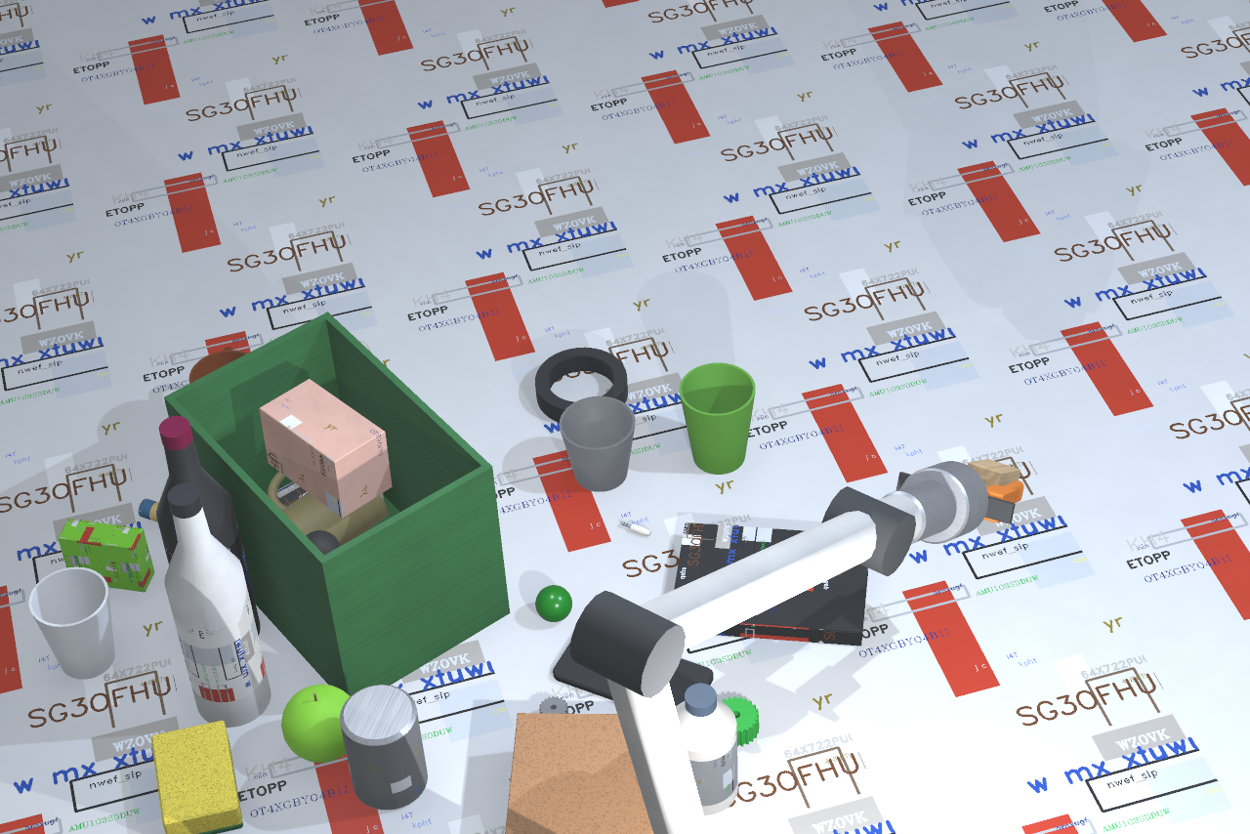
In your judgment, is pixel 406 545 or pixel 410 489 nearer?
pixel 406 545

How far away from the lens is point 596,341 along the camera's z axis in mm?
2879

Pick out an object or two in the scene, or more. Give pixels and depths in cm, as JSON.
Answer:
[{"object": "sponge", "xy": [196, 780], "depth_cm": 240.4}]

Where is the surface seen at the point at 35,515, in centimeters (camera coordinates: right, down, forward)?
(-65.0, 10.8, 271.9)

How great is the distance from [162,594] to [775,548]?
2.905ft

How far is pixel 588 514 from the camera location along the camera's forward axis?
268.2 centimetres

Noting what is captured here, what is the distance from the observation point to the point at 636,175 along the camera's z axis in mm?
3095

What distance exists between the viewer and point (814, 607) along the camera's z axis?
2.543 metres

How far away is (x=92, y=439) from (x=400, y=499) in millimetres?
389

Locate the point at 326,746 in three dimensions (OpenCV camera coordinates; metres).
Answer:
(-0.292, 0.323, 2.414)

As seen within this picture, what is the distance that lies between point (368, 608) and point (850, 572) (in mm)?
509

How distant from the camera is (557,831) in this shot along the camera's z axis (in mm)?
2310

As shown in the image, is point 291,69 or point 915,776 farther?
point 291,69

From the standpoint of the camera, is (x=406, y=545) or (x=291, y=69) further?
(x=291, y=69)

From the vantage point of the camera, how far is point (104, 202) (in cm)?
310.5

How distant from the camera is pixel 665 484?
2.708 meters

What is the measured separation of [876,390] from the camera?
2.799m

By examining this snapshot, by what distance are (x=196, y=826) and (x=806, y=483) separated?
76.1 cm
